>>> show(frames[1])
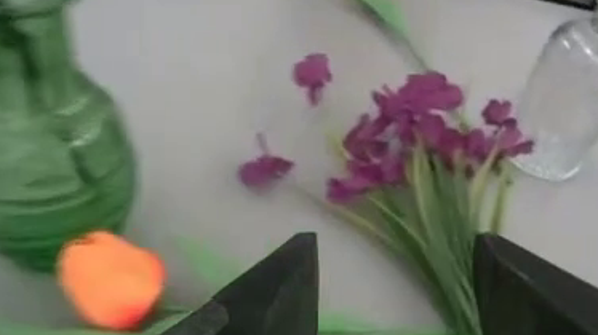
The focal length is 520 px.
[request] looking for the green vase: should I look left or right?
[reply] Left.
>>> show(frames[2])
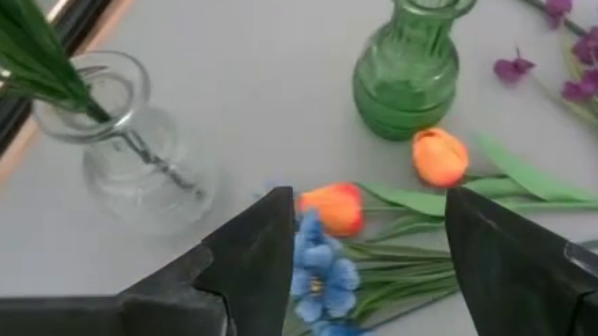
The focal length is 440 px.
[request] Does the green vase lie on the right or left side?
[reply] Right.
